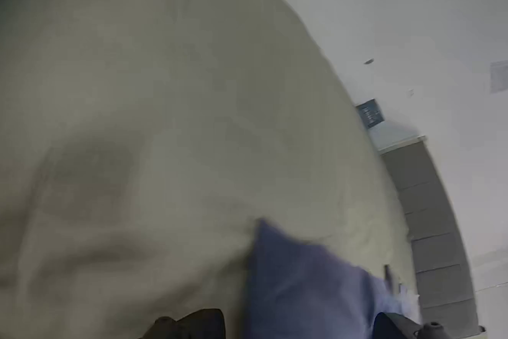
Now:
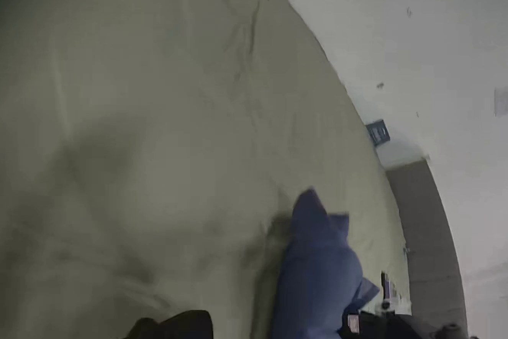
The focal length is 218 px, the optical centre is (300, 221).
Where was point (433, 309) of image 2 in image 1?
[442, 301]
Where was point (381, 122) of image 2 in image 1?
[373, 102]
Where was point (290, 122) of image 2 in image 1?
[245, 78]
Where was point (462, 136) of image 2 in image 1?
[460, 115]
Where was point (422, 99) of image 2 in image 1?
[415, 77]
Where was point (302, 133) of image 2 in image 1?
[264, 94]
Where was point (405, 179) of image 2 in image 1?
[403, 161]
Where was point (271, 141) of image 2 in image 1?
[208, 95]
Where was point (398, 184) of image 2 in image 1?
[395, 167]
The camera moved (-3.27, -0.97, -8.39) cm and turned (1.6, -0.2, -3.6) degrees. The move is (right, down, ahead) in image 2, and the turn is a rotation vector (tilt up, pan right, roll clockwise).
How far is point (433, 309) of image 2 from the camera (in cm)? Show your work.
Same point in image 1: (442, 301)
Lens distortion: too large to triangulate
Depth by eye ~ 84.1 cm
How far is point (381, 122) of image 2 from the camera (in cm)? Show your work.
Same point in image 1: (373, 102)
Lens distortion: too large to triangulate
Depth by eye ~ 115.4 cm
